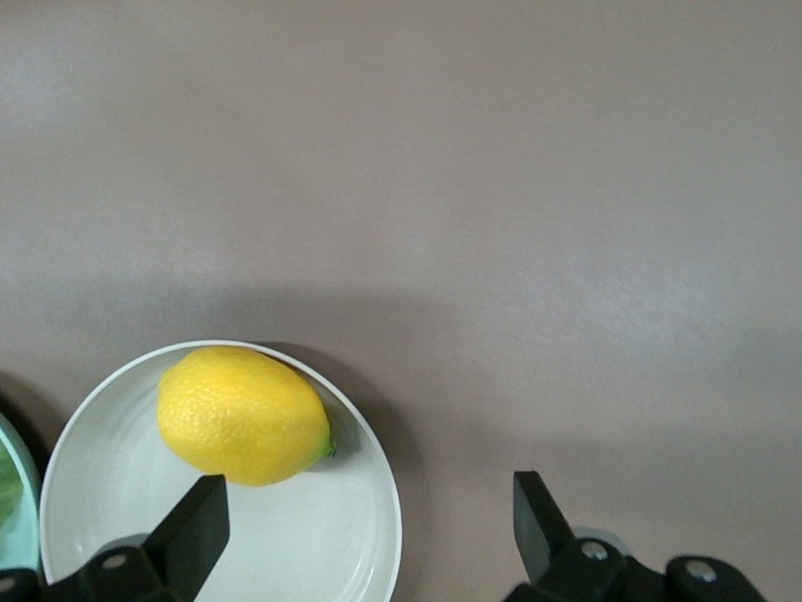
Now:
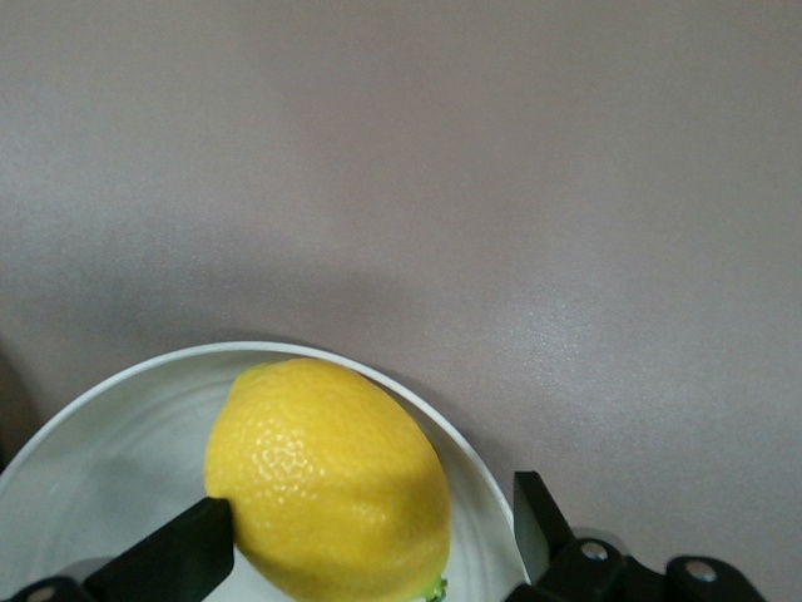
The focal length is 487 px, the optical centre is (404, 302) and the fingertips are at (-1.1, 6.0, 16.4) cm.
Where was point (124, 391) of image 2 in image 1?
[114, 389]
